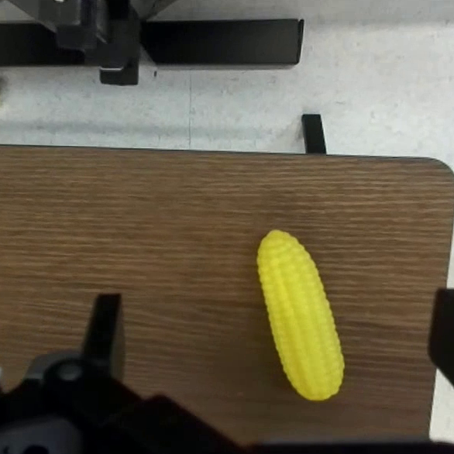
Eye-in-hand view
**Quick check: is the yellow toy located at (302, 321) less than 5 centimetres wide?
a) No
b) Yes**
b

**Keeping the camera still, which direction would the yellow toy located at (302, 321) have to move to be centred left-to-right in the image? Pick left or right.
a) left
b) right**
a

